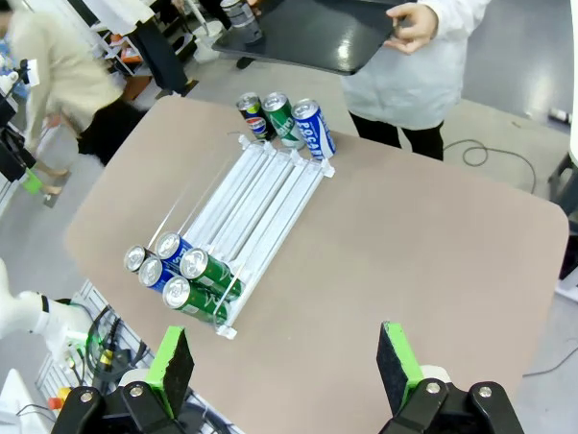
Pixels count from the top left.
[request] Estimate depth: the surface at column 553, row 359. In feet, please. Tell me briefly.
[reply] Looks like 3.4 ft.
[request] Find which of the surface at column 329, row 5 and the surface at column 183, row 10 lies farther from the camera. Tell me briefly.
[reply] The surface at column 183, row 10 is the more distant one.
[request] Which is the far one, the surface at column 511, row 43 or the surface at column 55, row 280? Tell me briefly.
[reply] The surface at column 55, row 280 is deeper.
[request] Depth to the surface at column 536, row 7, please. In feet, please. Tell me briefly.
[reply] I'd estimate 6.1 ft.
